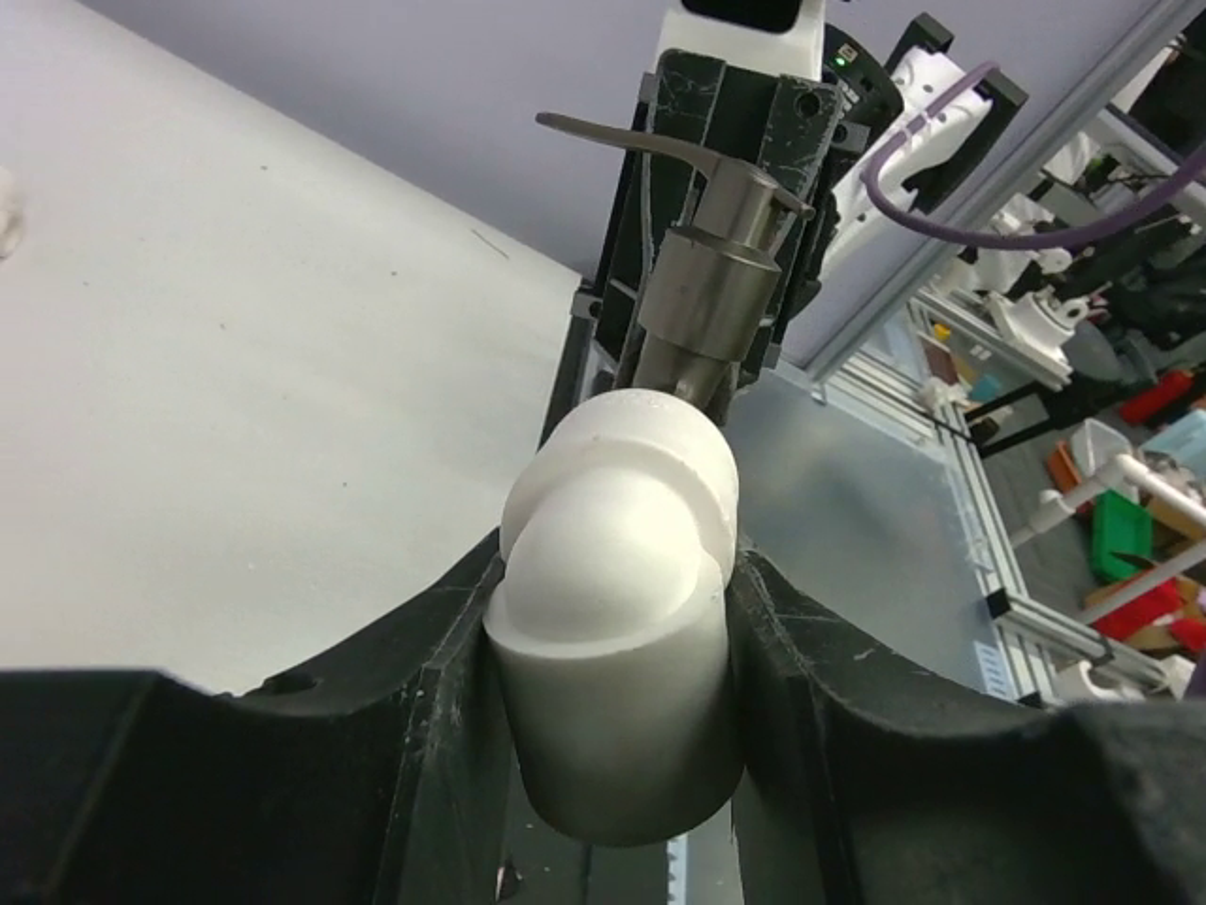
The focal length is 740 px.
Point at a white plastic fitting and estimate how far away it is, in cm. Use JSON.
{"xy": [605, 617], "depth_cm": 9.4}
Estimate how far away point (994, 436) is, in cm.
191.1
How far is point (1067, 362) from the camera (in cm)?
136.7
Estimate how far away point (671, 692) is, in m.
0.10
